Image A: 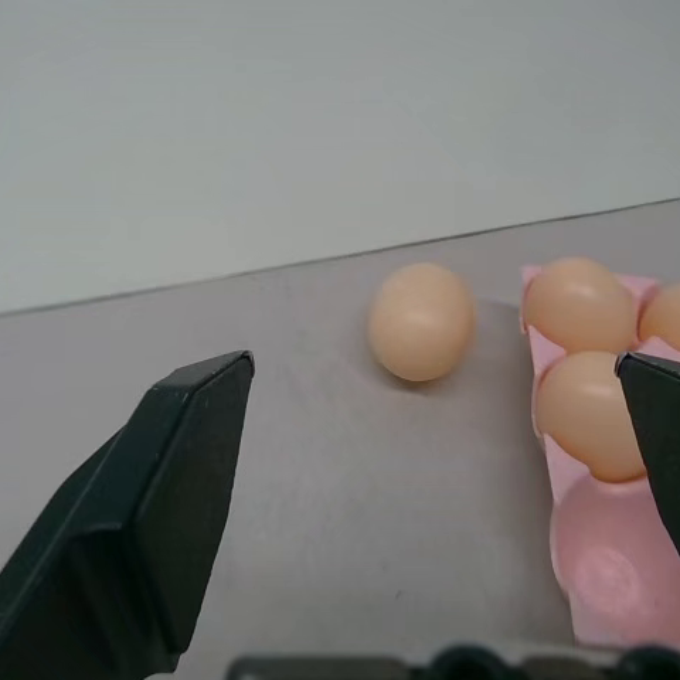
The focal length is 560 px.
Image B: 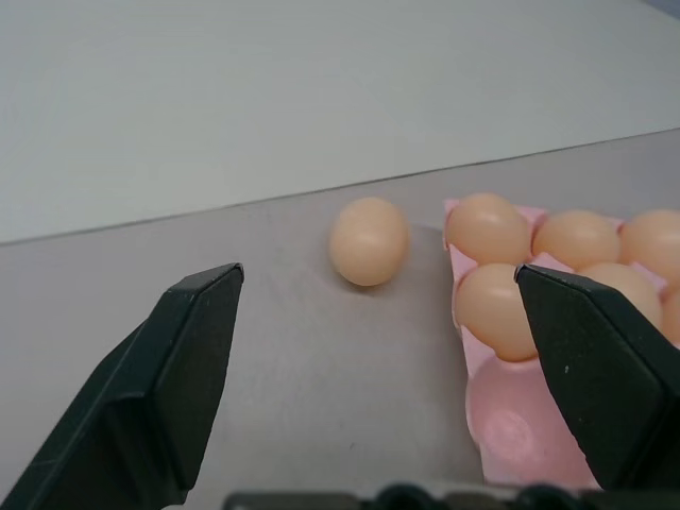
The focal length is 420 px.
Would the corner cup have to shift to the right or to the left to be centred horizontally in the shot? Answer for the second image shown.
Left.
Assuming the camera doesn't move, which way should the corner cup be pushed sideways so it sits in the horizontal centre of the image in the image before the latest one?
Left.
